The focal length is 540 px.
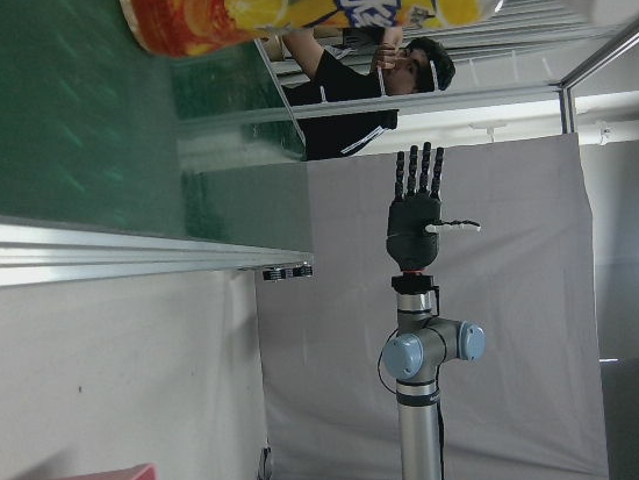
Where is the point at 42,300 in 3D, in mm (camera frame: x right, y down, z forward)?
(-262, 57, 509)

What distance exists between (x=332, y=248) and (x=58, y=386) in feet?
3.309

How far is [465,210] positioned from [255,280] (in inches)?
24.24

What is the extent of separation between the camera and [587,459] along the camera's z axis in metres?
1.446

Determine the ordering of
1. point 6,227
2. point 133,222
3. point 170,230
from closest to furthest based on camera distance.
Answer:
point 6,227
point 133,222
point 170,230

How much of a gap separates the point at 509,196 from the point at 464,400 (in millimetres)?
567

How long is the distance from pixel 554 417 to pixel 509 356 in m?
0.203

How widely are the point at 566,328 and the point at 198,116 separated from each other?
53.60 inches

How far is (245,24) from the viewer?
0.854 feet

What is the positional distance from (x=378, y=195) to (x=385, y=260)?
7.11 inches

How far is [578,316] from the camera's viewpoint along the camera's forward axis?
1.453 meters

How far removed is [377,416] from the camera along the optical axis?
146.4 centimetres

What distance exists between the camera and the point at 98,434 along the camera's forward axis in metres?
0.592

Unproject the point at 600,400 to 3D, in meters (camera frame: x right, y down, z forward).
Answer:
(0.757, 0.433, 1.448)

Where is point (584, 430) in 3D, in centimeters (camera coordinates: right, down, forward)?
(71.6, 51.4, 144.8)

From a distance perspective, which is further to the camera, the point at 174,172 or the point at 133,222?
the point at 174,172

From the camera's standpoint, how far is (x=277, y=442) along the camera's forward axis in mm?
1498

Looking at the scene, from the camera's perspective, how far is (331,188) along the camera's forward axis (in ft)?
4.872

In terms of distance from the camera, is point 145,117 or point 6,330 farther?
point 6,330

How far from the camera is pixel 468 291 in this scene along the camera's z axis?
1.470m

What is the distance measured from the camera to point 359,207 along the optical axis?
1.480m

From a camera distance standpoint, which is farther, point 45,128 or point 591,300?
point 591,300

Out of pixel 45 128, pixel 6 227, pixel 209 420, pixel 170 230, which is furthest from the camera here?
pixel 209 420
